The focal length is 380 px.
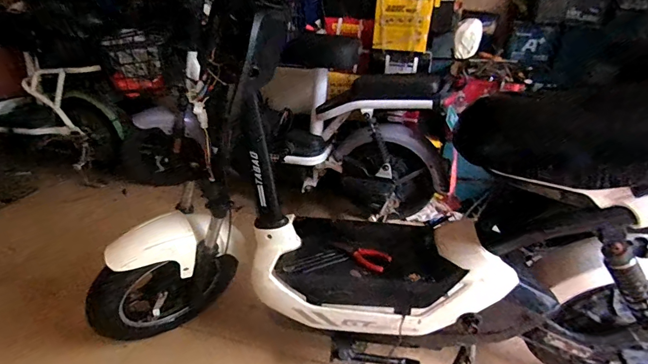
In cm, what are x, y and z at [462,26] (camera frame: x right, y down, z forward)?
(39.0, -43.7, 110.4)

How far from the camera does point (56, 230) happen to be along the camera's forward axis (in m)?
1.549

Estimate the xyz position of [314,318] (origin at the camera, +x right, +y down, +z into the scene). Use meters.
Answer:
(-0.021, 0.301, 0.839)

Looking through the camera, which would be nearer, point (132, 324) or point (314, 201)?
point (132, 324)

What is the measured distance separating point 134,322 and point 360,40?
122.1cm

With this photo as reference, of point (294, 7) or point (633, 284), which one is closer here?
point (633, 284)

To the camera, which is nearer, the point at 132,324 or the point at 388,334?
the point at 388,334

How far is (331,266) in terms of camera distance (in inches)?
32.44

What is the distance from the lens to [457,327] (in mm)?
798

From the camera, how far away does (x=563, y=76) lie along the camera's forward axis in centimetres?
169.5

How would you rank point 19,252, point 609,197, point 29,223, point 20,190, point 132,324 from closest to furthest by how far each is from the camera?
point 609,197, point 132,324, point 19,252, point 29,223, point 20,190

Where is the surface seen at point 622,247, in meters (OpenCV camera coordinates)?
(0.524, 0.116, 0.693)

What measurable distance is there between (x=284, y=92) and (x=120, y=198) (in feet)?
3.021

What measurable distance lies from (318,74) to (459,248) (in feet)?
2.728

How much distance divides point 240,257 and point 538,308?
28.97 inches

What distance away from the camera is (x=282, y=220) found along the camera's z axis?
0.876m

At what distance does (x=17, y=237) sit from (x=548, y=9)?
239.8 cm

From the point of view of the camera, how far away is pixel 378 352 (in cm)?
86.8

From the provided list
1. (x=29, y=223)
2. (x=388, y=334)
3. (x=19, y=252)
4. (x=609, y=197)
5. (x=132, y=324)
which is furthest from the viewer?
(x=29, y=223)

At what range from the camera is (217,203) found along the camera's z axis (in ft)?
2.691

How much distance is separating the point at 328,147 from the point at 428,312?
33.23 inches

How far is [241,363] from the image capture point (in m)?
1.010

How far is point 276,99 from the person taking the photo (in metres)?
1.500
